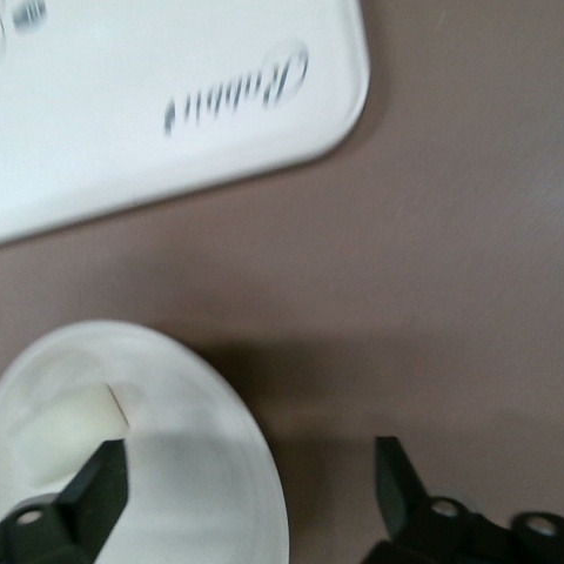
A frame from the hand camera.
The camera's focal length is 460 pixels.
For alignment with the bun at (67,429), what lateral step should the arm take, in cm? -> 9.1cm to the left
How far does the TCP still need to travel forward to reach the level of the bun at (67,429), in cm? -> 5.1cm
